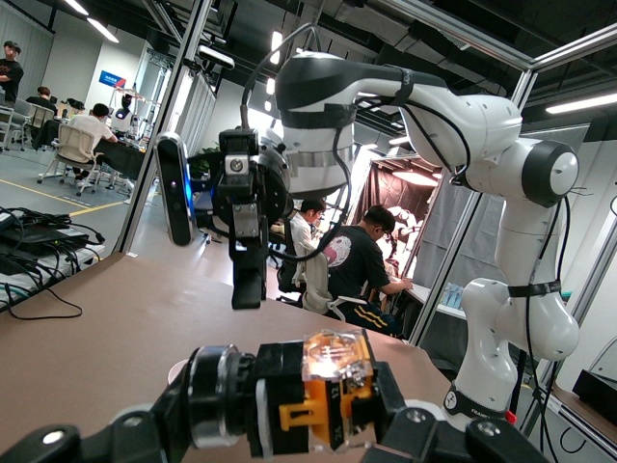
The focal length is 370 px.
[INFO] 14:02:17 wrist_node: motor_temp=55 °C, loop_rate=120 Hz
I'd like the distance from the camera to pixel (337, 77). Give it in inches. About 18.0 inches
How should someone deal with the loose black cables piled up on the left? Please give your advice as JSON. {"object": "black cables", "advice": ["check what each cable is connected to before moving it", "untangle them gently without yanking", "coil loosely and secure with ties", "keep them clear of the moving arm"]}
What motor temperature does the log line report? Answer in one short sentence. The motor temperature is 55 °C.
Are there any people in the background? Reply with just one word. Yes
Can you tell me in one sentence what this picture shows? It shows a busy indoor robotics workspace seen from a gripper's camera, with a robot arm over a brown table and several people seated or standing in the background.
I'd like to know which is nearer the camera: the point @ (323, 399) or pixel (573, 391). The point @ (323, 399)
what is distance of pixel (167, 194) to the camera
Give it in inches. About 13.6 inches
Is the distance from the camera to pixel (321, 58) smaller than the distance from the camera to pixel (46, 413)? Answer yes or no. Yes
